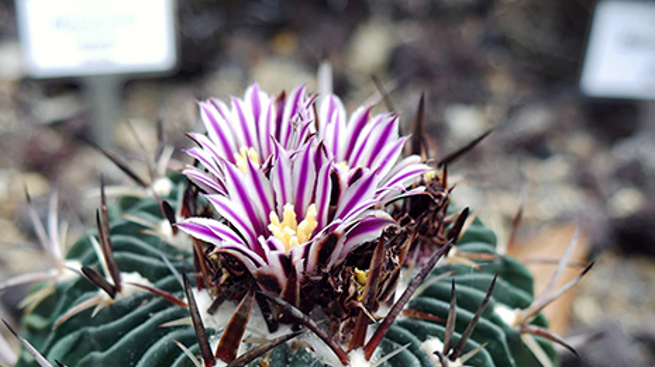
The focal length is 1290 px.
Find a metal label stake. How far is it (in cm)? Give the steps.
Pixel: (99, 37)
Opposite edges: (20, 37), (176, 37)
Size in the image = 176 - 20 = 156 px
True size ≈ 5.5 cm
Distance from the camera = focal length · true size / size in the image = 1290 · 5.5 / 156 = 45.5 cm
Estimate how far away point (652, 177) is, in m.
0.511
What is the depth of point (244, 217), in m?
0.265
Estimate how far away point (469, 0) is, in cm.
60.3
